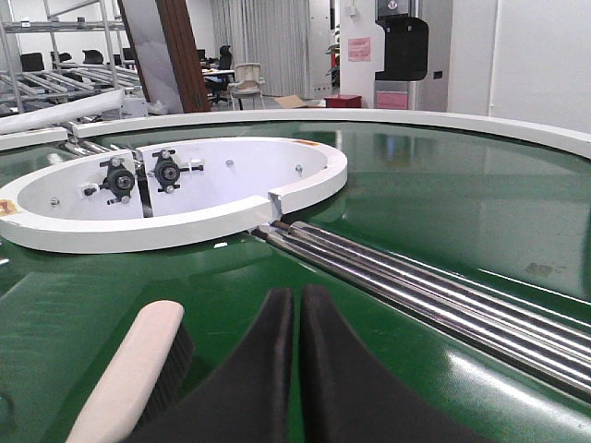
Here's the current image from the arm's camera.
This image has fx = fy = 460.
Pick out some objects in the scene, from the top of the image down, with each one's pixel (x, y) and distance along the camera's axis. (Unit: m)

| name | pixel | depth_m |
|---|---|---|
| metal rod | [574, 341] | 0.388 |
| metal rod | [533, 355] | 0.374 |

